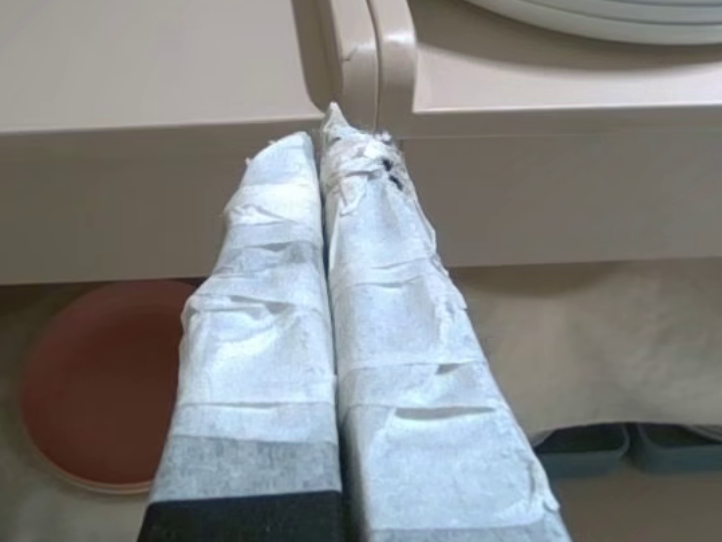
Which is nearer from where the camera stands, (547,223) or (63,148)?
(63,148)

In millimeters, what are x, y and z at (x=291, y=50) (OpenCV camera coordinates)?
(-29, -91, 349)

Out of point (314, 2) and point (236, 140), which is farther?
point (314, 2)

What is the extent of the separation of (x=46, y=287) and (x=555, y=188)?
527 millimetres

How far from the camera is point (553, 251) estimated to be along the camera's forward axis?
408 mm

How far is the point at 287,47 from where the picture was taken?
0.35 meters

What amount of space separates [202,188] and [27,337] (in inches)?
17.70

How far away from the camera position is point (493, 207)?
37.4cm

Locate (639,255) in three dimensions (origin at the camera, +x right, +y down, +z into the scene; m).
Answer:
(0.129, -0.008, 0.420)

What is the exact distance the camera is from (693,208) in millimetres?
395

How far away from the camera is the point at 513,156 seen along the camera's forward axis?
0.35 m

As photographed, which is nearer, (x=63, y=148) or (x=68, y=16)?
(x=63, y=148)

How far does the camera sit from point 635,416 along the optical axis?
717 mm

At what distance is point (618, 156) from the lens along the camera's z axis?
0.36m

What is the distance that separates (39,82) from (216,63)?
71 millimetres

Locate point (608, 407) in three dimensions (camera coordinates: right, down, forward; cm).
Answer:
(18.9, 10.3, 69.9)

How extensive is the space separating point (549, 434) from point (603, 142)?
0.44m

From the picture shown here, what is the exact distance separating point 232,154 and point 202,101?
0.078 ft

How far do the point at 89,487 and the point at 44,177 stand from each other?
374 millimetres

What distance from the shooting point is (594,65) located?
1.168 feet

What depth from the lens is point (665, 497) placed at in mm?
765
